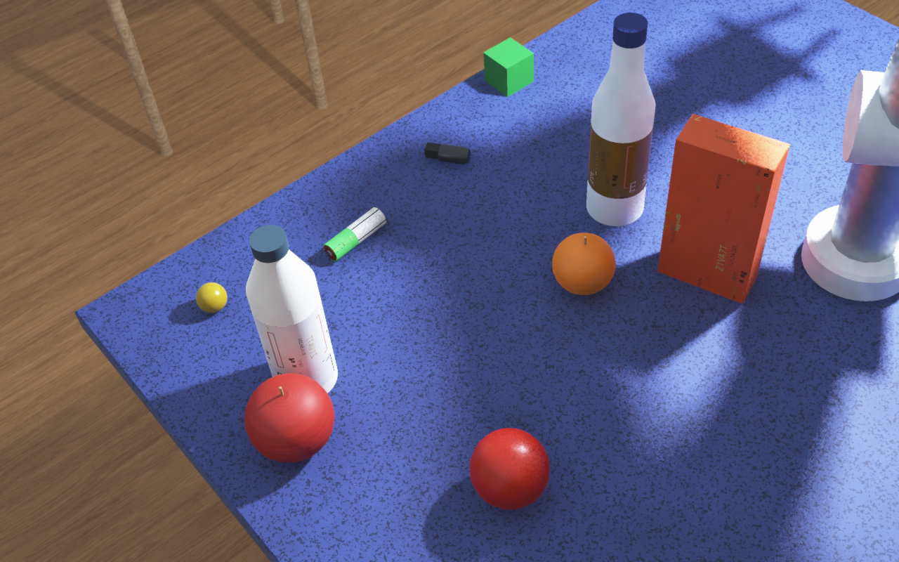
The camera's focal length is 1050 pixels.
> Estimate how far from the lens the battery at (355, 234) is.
108.0cm
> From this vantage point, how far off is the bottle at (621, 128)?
99.1cm
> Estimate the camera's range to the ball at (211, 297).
102.5cm
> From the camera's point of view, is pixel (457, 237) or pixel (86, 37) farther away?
Pixel (86, 37)
